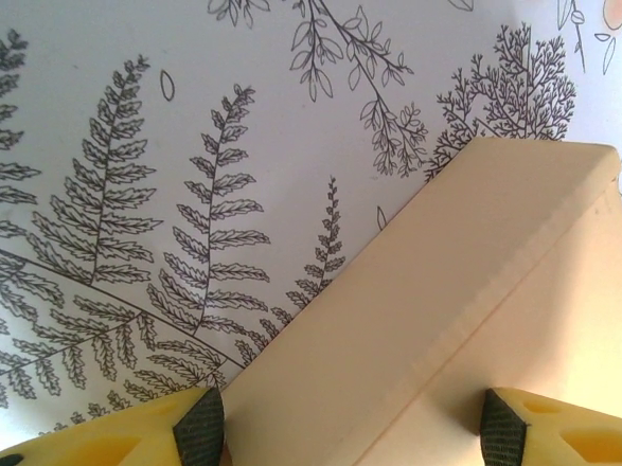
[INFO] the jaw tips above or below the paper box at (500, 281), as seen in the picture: below
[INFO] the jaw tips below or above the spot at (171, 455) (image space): above
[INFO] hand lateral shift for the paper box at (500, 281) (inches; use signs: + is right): +1.1
